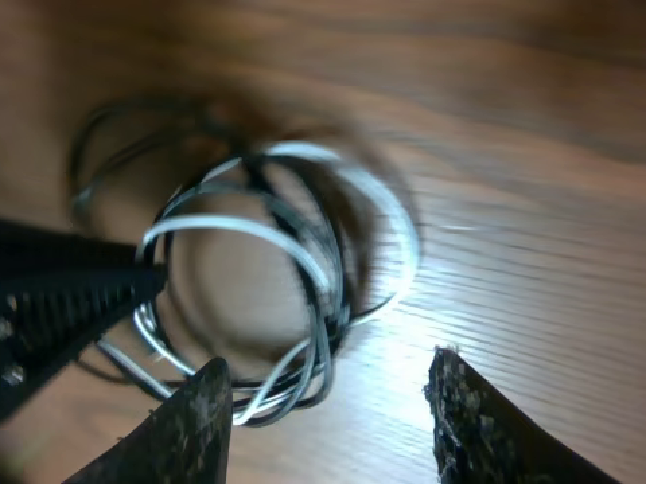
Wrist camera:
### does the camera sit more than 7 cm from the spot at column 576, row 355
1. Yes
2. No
1. Yes

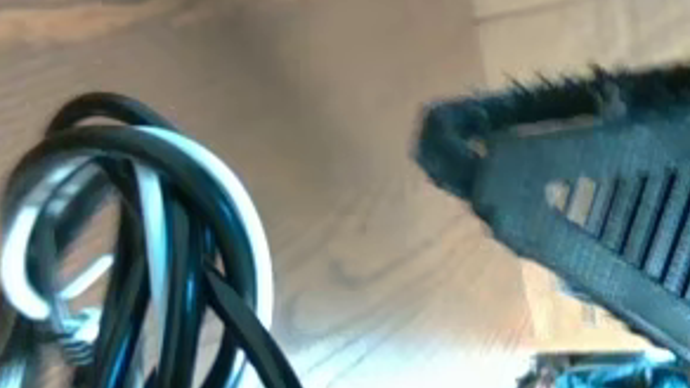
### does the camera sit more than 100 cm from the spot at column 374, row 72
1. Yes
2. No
2. No

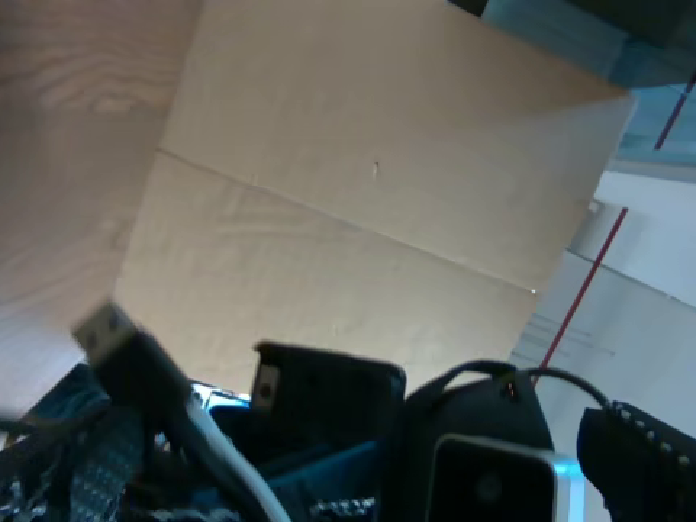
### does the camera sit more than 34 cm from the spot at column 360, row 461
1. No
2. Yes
1. No

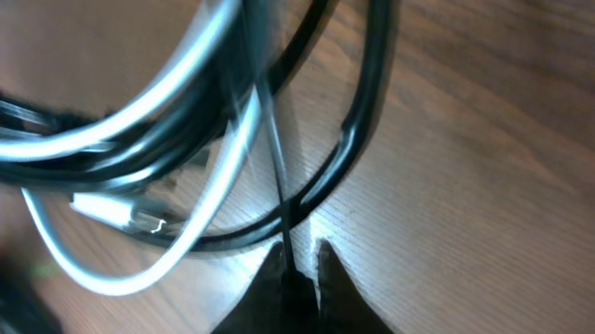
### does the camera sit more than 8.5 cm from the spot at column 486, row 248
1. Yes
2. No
1. Yes

